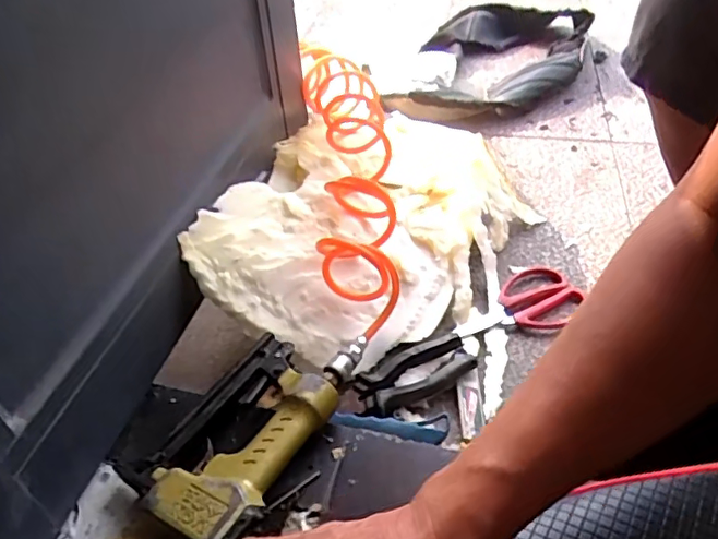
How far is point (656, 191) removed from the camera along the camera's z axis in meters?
0.91

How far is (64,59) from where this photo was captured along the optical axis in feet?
2.83

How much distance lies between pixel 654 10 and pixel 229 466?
0.44 meters

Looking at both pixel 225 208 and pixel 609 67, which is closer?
pixel 225 208

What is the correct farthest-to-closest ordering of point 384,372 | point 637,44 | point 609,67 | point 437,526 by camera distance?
1. point 609,67
2. point 384,372
3. point 637,44
4. point 437,526

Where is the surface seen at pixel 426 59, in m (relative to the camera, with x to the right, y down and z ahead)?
(0.134, -0.418, 1.238)

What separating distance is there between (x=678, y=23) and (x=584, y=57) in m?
0.91

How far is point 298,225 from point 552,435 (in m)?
0.44

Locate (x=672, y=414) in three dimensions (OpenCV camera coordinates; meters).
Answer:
(0.159, 0.073, 0.308)

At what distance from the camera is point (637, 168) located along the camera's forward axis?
0.95m

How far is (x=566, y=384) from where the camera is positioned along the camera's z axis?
0.987 feet

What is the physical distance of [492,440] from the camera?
12.11 inches

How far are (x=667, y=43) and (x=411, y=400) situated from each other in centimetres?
38.9

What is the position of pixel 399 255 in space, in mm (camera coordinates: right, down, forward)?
(47, -16, 712)

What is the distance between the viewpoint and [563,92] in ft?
3.74

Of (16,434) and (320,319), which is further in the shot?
(320,319)

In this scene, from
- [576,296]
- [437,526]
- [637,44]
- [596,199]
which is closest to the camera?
[437,526]

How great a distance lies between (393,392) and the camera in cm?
61.6

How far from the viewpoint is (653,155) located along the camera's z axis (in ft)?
3.21

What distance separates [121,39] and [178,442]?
0.60 metres

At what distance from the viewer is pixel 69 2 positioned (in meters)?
0.74

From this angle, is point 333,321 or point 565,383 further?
point 333,321

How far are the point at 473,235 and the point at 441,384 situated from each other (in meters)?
0.21
